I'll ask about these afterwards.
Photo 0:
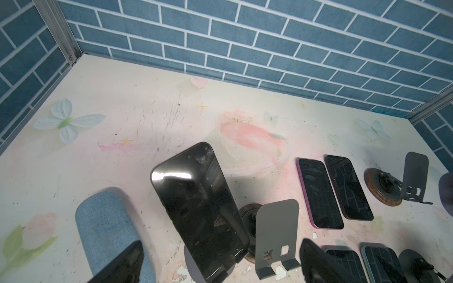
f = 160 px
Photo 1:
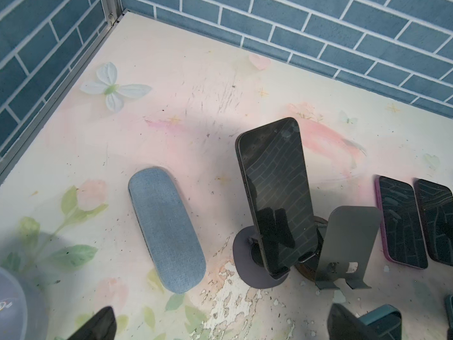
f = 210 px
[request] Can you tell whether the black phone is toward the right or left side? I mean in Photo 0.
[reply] right
